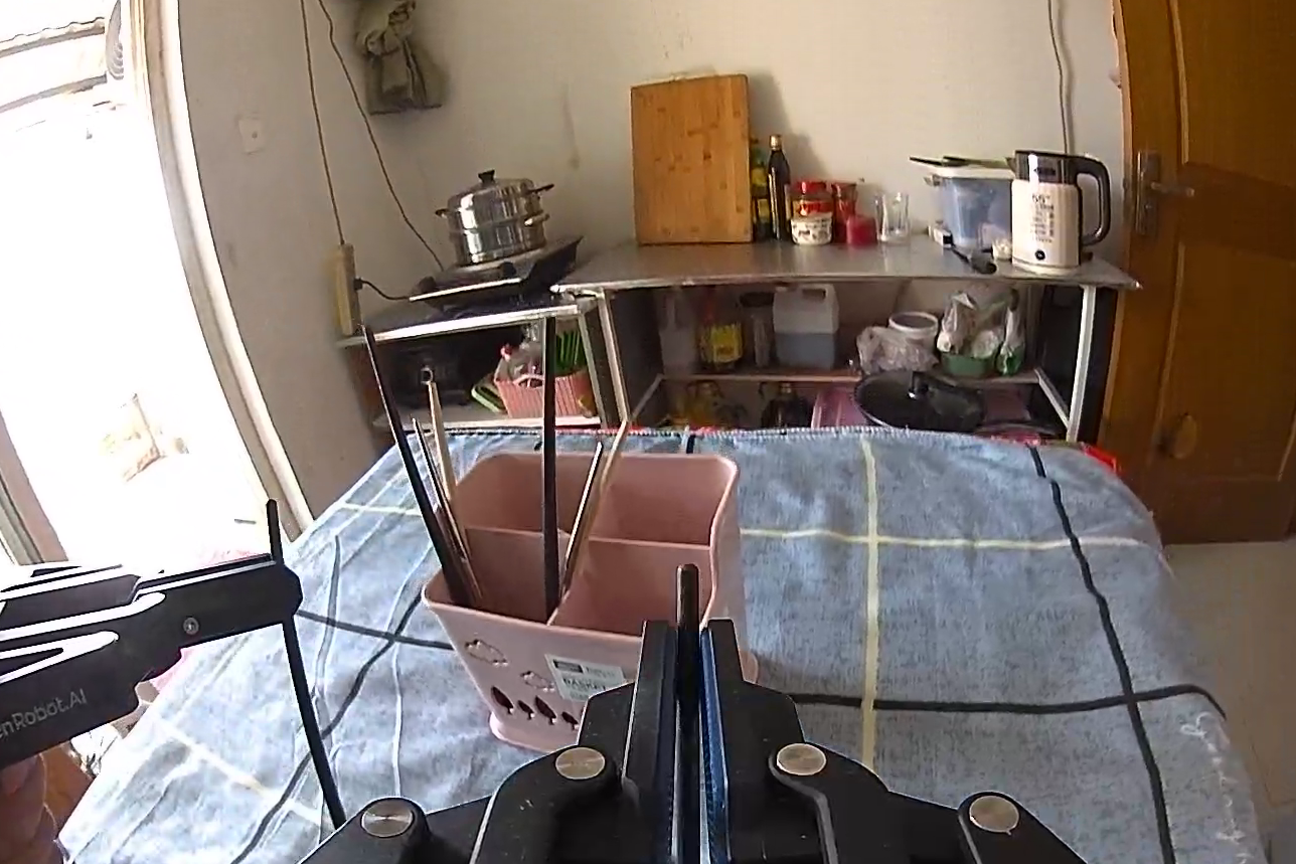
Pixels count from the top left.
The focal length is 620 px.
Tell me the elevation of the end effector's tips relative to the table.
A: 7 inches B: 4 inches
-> A
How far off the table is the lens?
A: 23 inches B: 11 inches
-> B
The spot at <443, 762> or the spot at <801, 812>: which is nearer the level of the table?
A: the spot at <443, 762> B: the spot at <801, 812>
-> A
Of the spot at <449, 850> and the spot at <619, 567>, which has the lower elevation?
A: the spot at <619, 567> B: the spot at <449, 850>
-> A
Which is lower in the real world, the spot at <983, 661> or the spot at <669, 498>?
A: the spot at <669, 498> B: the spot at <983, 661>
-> B
